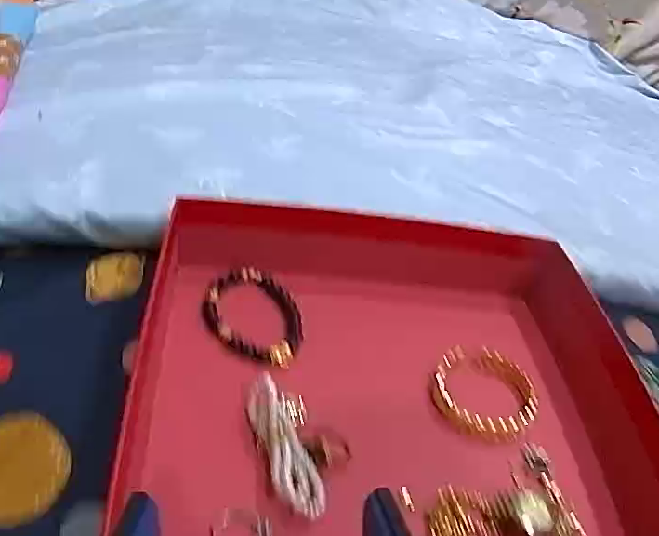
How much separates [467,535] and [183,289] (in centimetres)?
20.0

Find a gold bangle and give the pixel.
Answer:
(484, 395)

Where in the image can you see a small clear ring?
[240, 532]

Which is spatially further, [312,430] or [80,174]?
[80,174]

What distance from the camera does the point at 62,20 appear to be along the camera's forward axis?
24.85 inches

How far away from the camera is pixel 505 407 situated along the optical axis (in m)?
0.289

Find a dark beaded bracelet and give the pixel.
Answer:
[254,315]

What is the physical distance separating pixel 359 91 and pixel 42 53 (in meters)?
0.341

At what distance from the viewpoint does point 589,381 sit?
0.294 metres

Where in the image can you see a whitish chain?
(284, 444)

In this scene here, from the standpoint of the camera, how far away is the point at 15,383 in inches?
9.62

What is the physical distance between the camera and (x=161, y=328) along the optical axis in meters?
0.263

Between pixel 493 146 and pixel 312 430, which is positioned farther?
pixel 493 146

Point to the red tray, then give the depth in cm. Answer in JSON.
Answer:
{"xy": [642, 402], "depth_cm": 24.8}

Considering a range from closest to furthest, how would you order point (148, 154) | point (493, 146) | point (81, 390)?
point (81, 390)
point (148, 154)
point (493, 146)

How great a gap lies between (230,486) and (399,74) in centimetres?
54.2

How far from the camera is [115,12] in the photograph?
693 mm

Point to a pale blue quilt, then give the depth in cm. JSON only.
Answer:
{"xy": [349, 95], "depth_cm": 54.1}

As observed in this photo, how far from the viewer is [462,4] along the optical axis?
3.220 feet

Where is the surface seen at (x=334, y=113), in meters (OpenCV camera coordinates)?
(0.006, -0.137, 0.494)

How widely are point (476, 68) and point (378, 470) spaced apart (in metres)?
0.666

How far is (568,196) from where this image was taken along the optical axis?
459 mm

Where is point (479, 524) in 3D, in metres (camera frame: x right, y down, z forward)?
(0.069, 0.110, 0.228)
